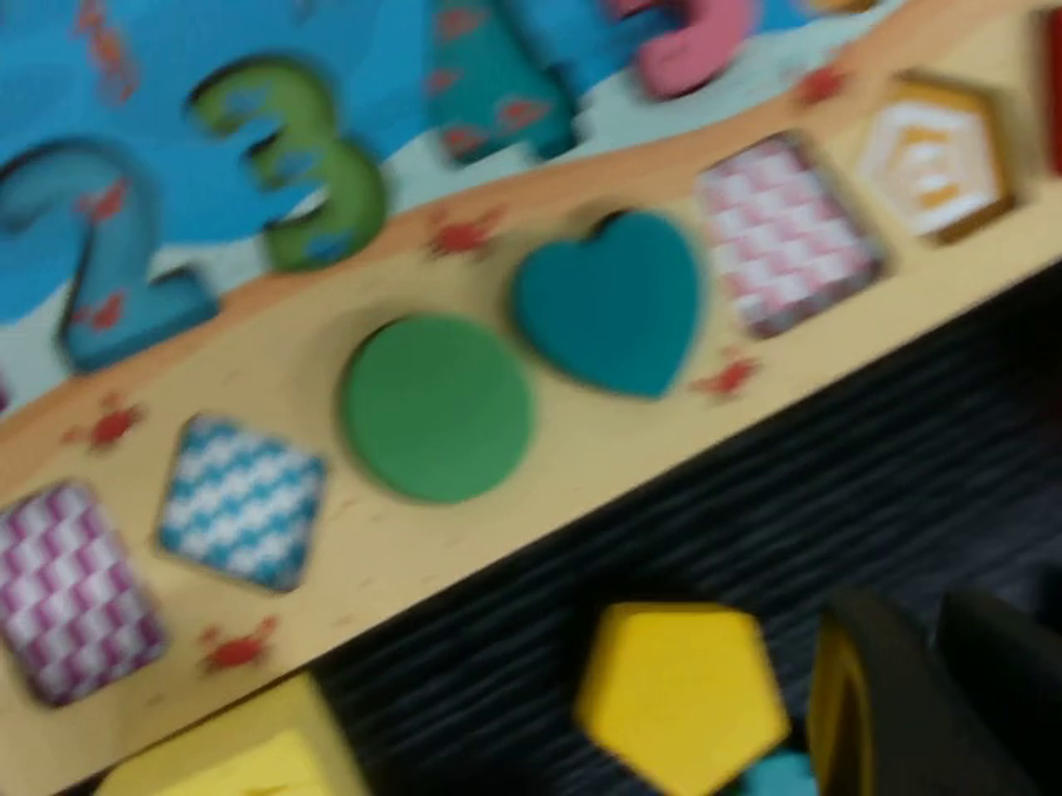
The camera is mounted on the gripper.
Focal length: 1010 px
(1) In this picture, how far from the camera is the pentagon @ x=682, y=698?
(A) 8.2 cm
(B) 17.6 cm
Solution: B
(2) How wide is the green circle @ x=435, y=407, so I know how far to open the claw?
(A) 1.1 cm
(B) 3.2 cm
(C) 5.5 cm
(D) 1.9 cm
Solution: B
